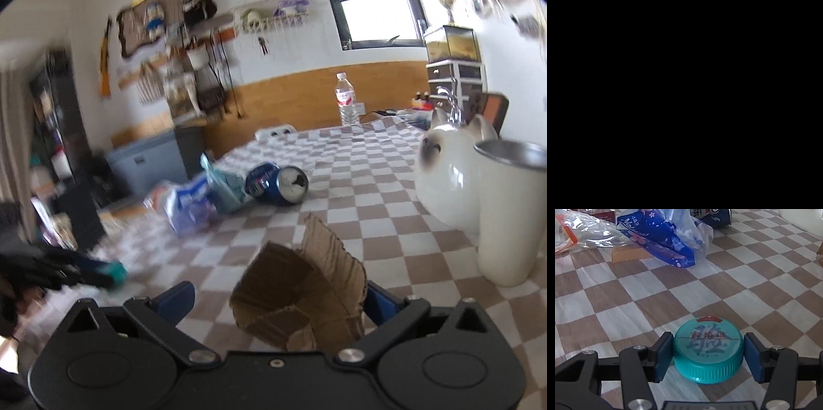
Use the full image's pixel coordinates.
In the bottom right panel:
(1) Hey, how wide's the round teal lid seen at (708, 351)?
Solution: It measures about 4.0 cm.
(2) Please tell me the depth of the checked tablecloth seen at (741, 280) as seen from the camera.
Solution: It's roughly 26.3 cm from the lens.
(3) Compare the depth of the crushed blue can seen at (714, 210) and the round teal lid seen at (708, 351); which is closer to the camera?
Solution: Pretty sure it's the round teal lid.
